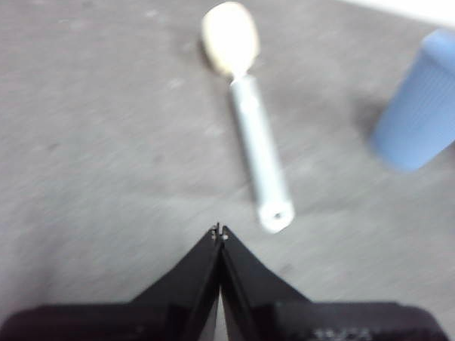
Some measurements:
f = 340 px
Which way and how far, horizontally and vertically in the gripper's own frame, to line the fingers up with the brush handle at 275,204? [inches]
1.6 inches to the right / 1.6 inches down
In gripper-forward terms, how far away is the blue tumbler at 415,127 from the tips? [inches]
around 7.3 inches
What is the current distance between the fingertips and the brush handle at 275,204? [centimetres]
around 12.3 centimetres
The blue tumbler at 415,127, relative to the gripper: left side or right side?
right
